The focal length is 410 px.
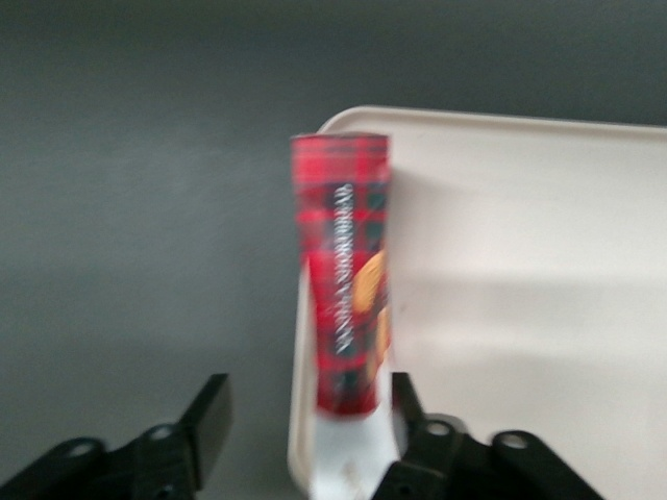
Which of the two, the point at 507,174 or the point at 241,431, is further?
the point at 241,431

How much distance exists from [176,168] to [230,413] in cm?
18.3

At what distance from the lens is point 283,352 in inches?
11.04

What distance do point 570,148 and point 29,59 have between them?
1.197 feet

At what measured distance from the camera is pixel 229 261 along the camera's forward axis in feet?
0.91

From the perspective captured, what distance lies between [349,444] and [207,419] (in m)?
0.07

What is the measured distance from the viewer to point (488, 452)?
0.11 meters

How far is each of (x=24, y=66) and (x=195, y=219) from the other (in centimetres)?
15.5

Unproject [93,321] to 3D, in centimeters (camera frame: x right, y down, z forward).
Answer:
(-17.3, 4.7, 28.5)

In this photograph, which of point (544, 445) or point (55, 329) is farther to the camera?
point (55, 329)

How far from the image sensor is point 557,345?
270mm

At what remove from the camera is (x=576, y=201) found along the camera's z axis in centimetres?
26.2

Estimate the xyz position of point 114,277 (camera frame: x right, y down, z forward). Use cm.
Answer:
(-15.6, 1.6, 28.2)

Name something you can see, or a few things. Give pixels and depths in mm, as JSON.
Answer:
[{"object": "red cookie box", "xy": [343, 276], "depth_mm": 165}, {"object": "tray", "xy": [521, 260], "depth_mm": 267}]

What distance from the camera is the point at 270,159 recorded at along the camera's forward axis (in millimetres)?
271

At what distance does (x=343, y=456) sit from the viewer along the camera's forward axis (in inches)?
6.96

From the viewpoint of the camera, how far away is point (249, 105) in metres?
0.27

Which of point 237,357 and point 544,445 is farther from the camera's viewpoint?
point 237,357
